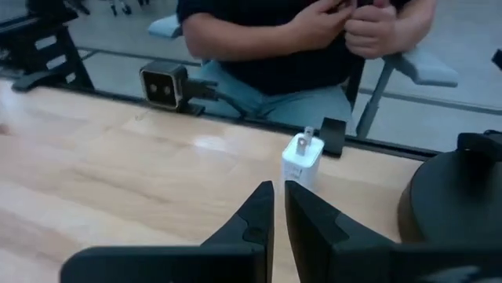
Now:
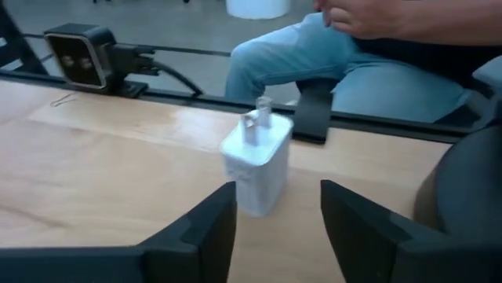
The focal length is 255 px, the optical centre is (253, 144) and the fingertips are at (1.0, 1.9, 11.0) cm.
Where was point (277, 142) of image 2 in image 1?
[315, 155]
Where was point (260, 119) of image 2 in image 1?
[307, 140]
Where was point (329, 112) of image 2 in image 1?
[343, 135]
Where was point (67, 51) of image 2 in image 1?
[154, 81]
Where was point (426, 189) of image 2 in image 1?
[405, 190]
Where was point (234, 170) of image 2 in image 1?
[289, 170]
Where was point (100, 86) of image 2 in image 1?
[174, 106]
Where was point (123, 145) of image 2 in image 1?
[196, 151]
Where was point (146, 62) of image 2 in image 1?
[210, 92]
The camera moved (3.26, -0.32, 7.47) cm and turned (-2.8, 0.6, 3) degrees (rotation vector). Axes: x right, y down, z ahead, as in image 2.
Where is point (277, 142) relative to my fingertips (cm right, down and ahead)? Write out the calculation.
Same point in image 1: (315, 155)
Lens distortion: small
With the camera's turn undone = (315, 155) rotated by (2.8, -0.6, -3) degrees = (312, 139)
Shift in x = 312 − 277 = 35 px
Pixels from centre = 312 − 253 = 59 px
Depth = (focal length × move right − pixels from centre × move ahead) ÷ shift = (255 × 3.26 − 59 × 7.47) ÷ 35 = (831.3 − 440.73) ÷ 35 = 390.57 ÷ 35 = 11.2 cm
Right of the camera = (x − centre x) × depth ÷ focal length = (277 − 253) × 11.2 ÷ 255 = 1.1 cm
Down from the camera = (y − centre y) × depth ÷ focal length = (142 − 144) × 11.2 ÷ 255 = -0.1 cm
Offset = (right, down, depth) − fingertips = (1.1, -0.1, 11.2) − (1.0, 1.9, 11.0) = (0.1, -2.0, 0.2) cm
Between the fingers? maybe
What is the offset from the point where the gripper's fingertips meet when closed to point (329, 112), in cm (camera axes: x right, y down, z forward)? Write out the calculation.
Same point in image 1: (343, 135)
Lens distortion: small
With the camera's turn undone = (343, 135) rotated by (2.8, -0.6, -3) degrees = (339, 118)
Shift in x = 339 − 329 = 10 px
Pixels from centre = 339 − 253 = 86 px
Depth = (focal length × move right − pixels from centre × move ahead) ÷ shift = (255 × 3.26 − 86 × 7.47) ÷ 10 = (831.3 − 642.42) ÷ 10 = 188.88 ÷ 10 = 18.9 cm
Right of the camera = (x − centre x) × depth ÷ focal length = (329 − 253) × 18.9 ÷ 255 = 5.6 cm
Down from the camera = (y − centre y) × depth ÷ focal length = (112 − 144) × 18.9 ÷ 255 = -2.4 cm
Offset = (right, down, depth) − fingertips = (5.6, -2.4, 18.9) − (1.0, 1.9, 11.0) = (4.6, -4.3, 7.9) cm
Between the fingers? no
